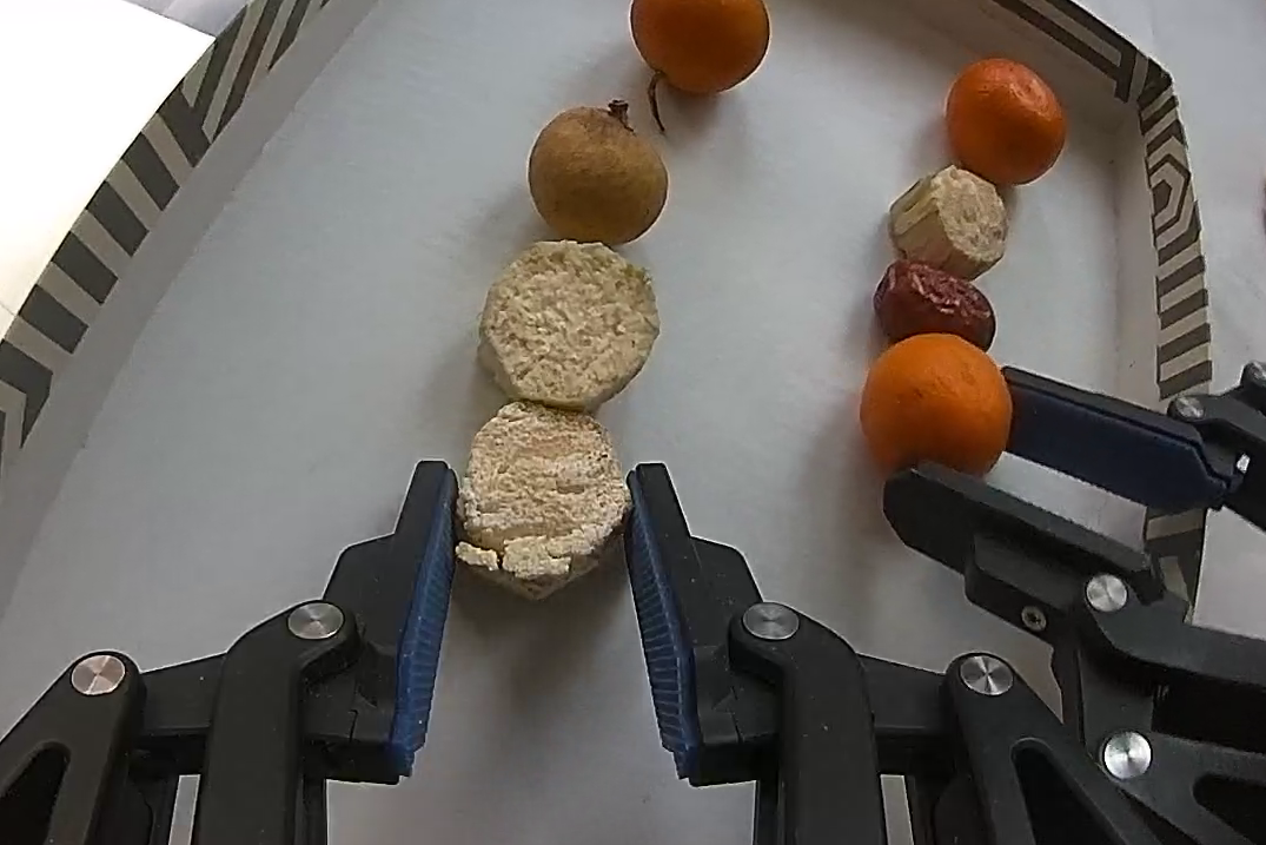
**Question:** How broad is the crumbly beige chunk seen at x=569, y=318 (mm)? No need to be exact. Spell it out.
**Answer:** Thirty millimetres

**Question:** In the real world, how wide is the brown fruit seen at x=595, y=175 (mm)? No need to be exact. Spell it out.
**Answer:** Twenty-four millimetres

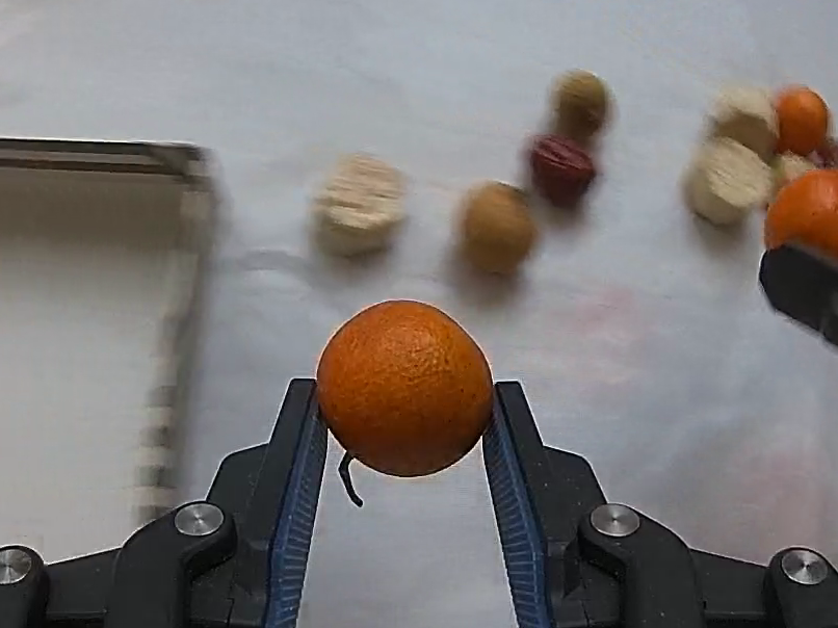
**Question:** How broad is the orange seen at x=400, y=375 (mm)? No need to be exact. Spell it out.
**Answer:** Twenty-nine millimetres

